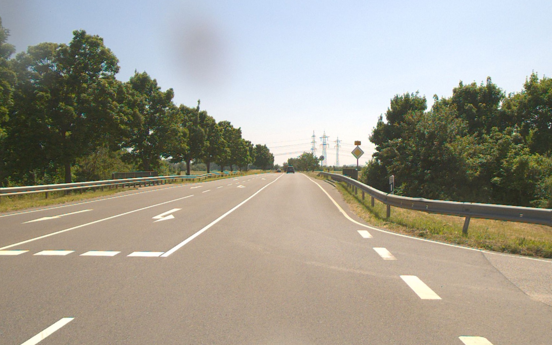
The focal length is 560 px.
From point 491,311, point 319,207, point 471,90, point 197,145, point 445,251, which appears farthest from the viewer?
point 197,145

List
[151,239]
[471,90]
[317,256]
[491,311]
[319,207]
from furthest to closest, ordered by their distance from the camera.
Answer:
[471,90] → [319,207] → [151,239] → [317,256] → [491,311]

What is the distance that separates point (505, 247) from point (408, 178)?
27.8 metres

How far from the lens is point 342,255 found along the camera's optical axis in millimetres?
9957

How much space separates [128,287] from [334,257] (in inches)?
147

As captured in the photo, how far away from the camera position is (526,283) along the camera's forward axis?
764 centimetres

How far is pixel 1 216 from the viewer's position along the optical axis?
717 inches

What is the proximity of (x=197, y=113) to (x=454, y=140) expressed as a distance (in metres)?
37.6

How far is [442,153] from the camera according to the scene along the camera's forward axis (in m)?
35.9

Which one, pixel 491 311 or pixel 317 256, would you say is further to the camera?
pixel 317 256

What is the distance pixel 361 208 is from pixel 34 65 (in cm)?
2204

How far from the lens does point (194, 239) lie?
11.9 meters

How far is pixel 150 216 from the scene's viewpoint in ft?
57.2

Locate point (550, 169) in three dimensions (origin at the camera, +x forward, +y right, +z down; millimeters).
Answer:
(29325, 14717, -162)

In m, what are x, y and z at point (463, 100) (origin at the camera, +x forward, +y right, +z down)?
(40.48, 13.86, -5.09)

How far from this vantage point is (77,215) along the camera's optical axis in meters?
17.9

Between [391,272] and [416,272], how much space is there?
0.39 m

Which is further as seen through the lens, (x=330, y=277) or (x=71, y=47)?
(x=71, y=47)

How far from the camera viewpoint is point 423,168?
120ft

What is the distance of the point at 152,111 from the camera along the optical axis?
54.5 m

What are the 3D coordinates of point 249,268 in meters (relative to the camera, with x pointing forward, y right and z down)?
(8.67, -0.41, 1.41)

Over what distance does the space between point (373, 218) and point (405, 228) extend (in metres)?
2.52

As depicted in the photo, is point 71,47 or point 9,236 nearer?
point 9,236
